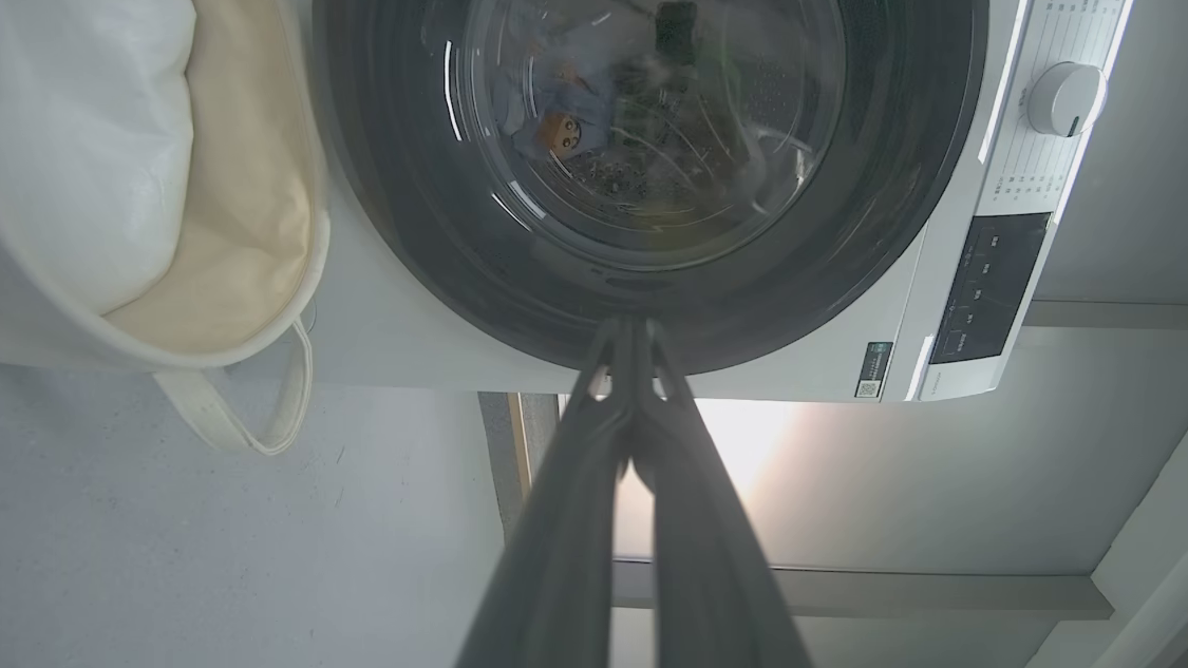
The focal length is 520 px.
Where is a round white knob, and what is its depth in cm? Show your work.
Pixel: (1066, 101)
Opposite edges: (1061, 136), (1072, 63)
Size in the image = √((1072 - 1061)² + (136 - 63)²) = 74 px
Real size ≈ 6.3 cm
Distance from the camera = focal length · real size / size in the image = 520 · 6.3 / 74 = 44.3 cm
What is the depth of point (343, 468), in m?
0.841
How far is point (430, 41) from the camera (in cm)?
39.7
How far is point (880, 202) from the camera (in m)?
0.426
